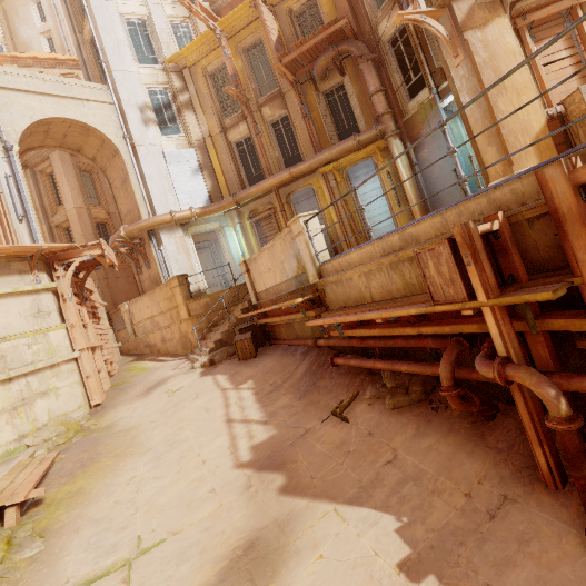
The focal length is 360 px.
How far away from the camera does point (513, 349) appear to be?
324cm

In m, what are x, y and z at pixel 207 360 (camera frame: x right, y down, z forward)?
(-2.60, 2.04, 11.22)

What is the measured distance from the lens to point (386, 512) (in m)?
3.97

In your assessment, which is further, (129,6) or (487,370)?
(129,6)

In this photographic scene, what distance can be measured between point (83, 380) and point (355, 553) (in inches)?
395

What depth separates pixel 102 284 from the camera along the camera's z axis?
76.3 feet

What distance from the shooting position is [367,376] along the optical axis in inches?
249

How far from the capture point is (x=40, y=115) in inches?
586

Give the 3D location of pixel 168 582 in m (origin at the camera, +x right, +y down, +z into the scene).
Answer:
(-1.37, 3.20, 4.26)

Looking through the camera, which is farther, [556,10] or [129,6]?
[129,6]

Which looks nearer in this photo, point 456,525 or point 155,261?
point 456,525

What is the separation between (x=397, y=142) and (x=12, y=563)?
48.1 feet

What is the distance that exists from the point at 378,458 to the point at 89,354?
10190 millimetres

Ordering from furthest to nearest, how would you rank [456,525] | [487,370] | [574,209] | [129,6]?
[129,6], [456,525], [487,370], [574,209]

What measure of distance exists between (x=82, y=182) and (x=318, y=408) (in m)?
25.4

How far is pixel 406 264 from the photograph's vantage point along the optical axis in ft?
16.7

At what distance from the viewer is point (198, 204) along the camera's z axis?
58.1 feet

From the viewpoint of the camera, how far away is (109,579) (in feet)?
15.0

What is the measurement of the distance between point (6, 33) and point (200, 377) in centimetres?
4489

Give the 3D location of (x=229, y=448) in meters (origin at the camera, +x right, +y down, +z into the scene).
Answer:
(-1.10, 2.72, 6.55)

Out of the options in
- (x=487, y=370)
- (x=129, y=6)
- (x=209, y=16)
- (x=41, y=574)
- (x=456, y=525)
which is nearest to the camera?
(x=487, y=370)

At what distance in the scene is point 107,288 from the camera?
77.0ft

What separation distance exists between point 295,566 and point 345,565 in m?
0.55
